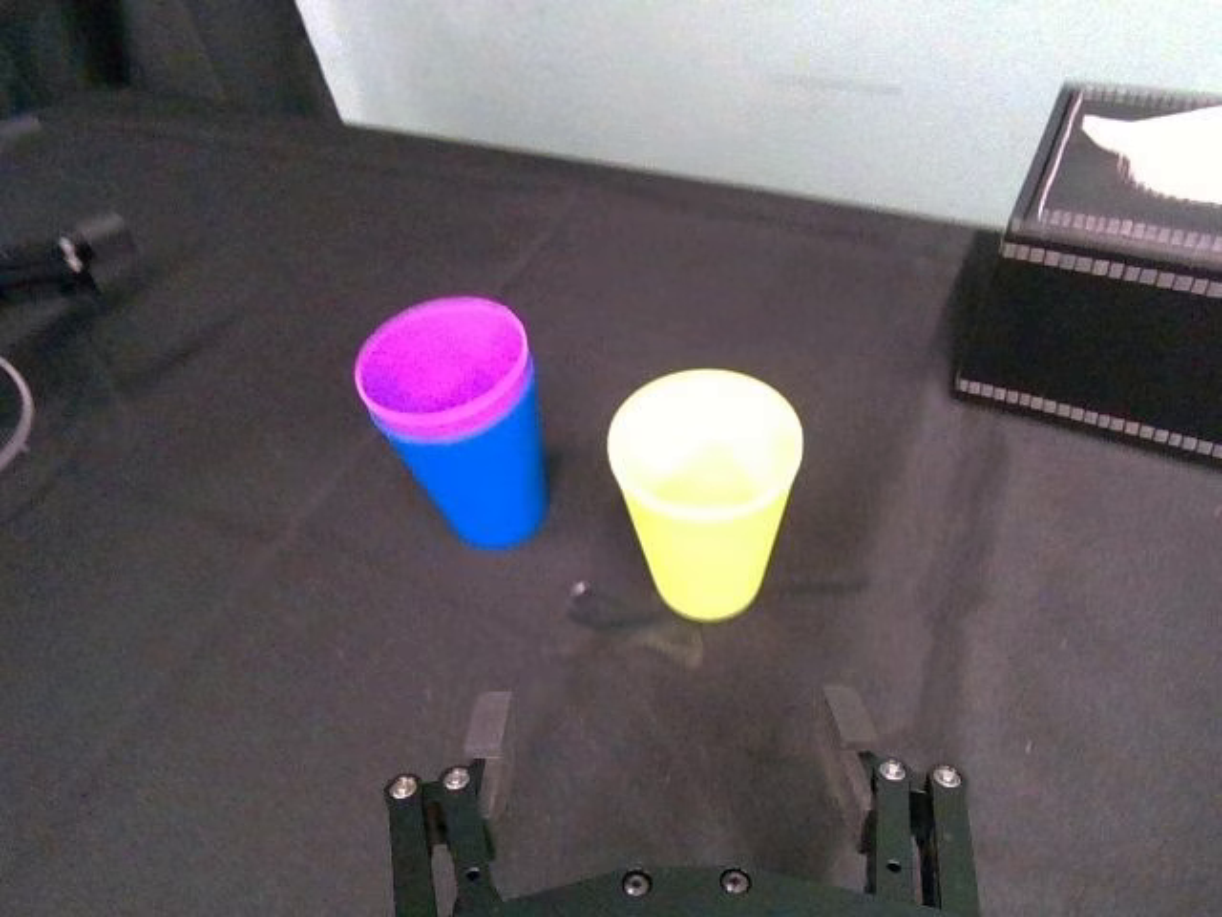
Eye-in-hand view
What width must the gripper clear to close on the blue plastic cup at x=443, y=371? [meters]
0.058 meters
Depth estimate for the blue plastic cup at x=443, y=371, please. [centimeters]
31.1 centimeters
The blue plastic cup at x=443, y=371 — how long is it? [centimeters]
10.2 centimeters
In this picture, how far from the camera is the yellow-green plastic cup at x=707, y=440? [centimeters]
28.3 centimeters
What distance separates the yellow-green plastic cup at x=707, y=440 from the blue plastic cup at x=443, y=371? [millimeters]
113 millimeters
